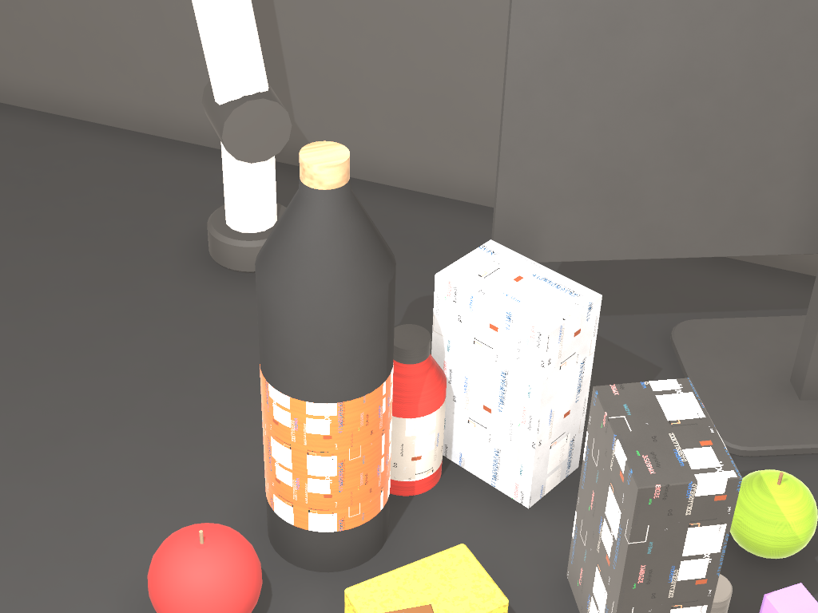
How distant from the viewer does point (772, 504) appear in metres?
0.934

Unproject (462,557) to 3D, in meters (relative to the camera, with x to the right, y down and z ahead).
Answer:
(0.037, 0.170, 0.916)

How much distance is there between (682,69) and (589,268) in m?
0.347

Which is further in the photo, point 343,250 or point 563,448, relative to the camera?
point 563,448

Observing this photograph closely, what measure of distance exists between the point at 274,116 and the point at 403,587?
450 millimetres

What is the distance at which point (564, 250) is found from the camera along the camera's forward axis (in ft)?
3.340

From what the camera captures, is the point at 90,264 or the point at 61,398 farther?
the point at 90,264

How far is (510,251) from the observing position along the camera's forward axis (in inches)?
38.64

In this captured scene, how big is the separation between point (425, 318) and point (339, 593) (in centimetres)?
32.5

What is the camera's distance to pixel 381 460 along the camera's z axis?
91.1cm

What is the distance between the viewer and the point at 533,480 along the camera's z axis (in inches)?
38.80

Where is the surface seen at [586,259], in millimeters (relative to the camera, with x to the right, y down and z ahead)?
(135, -36, 1025)

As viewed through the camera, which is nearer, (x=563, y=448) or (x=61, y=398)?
(x=563, y=448)

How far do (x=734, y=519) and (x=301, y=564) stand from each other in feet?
1.004

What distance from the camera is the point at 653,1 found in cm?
90.4

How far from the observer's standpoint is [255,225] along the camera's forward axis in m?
1.223

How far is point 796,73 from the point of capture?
3.107ft
